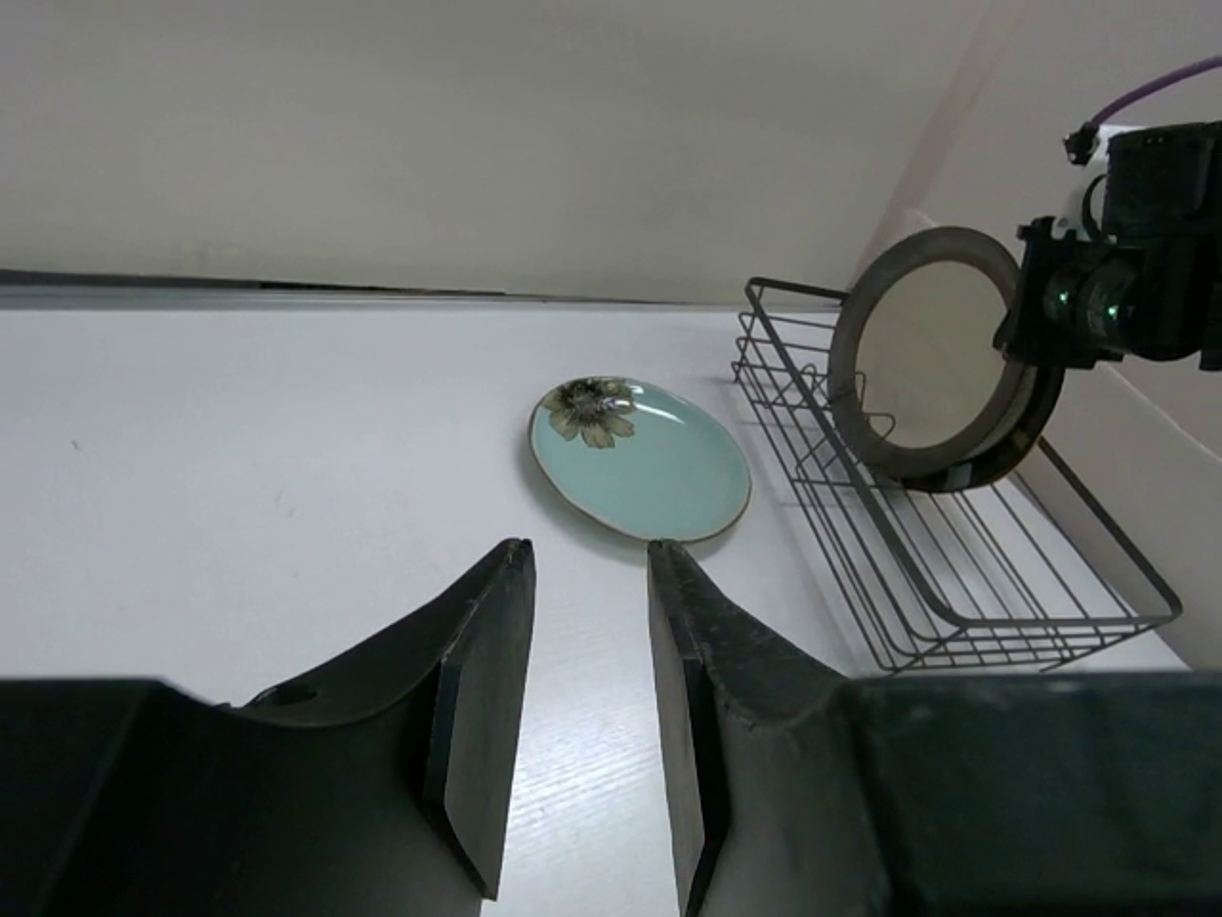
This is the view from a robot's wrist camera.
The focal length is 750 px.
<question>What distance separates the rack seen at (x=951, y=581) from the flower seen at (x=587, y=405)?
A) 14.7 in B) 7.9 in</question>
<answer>A</answer>
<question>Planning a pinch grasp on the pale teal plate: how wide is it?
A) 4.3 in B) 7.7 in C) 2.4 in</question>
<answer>B</answer>
